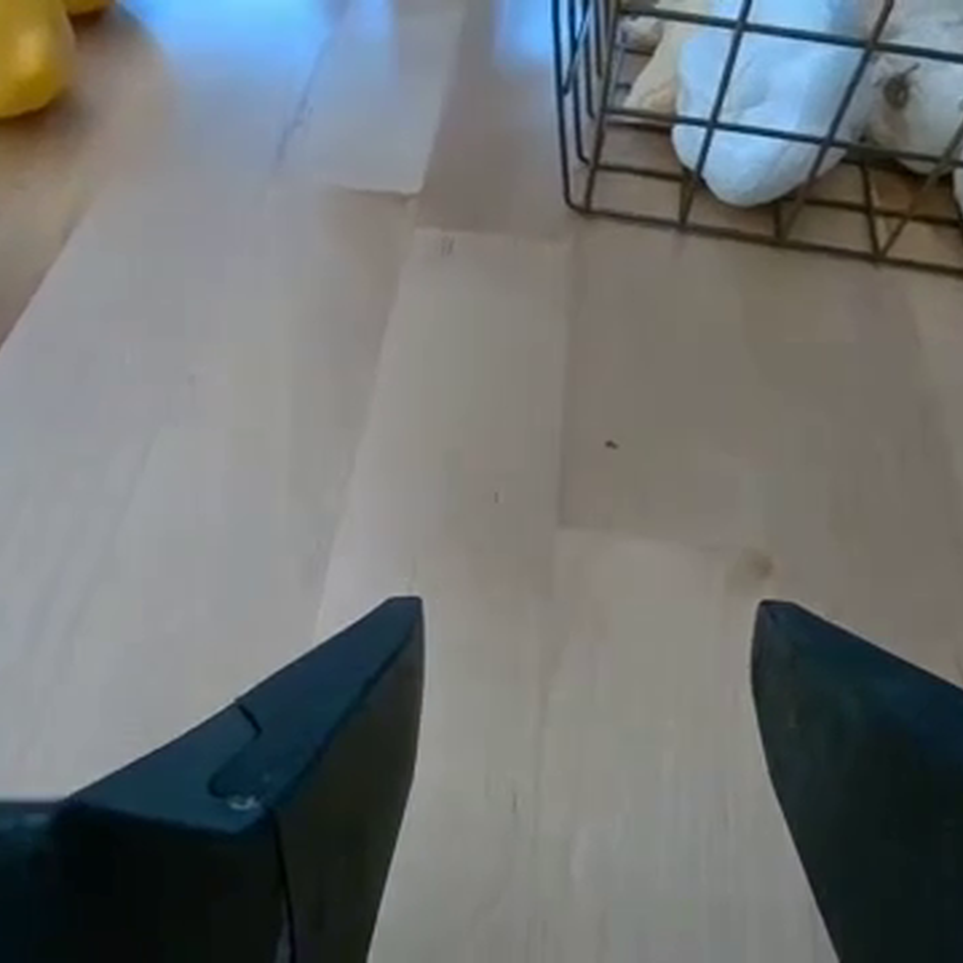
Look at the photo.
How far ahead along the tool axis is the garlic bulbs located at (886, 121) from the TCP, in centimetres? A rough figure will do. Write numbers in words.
nineteen centimetres
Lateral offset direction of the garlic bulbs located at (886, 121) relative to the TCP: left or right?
right
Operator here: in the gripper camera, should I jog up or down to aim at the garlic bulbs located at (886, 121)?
up
